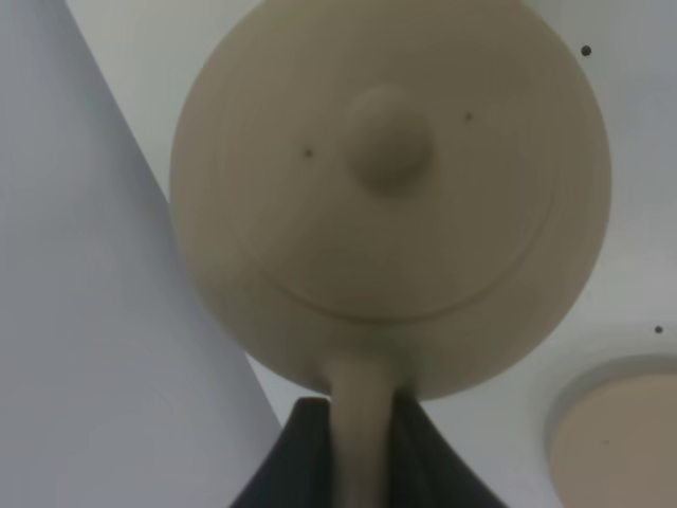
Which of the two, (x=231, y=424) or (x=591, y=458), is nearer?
(x=591, y=458)

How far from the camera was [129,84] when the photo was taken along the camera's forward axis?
0.850 feet

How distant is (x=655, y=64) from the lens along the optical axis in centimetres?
18.5

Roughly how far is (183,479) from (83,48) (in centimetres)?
19.8

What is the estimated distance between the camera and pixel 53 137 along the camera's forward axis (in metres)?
0.262

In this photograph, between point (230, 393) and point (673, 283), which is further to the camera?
point (230, 393)

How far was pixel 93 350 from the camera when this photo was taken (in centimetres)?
27.8

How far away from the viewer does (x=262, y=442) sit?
322 mm

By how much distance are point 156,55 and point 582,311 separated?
18.4 cm

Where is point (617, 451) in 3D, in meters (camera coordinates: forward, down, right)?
(0.235, 0.072, 0.102)

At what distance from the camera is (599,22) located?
0.617 ft

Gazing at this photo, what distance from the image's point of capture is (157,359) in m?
0.291

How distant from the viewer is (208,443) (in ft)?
1.014

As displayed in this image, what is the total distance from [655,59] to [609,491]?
0.505 ft

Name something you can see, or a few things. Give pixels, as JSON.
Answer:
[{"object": "teapot", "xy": [388, 201]}]

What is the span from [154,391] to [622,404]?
19.4 centimetres

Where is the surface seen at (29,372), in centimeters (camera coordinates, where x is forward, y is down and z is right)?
(26.8, 4.9, -12.7)
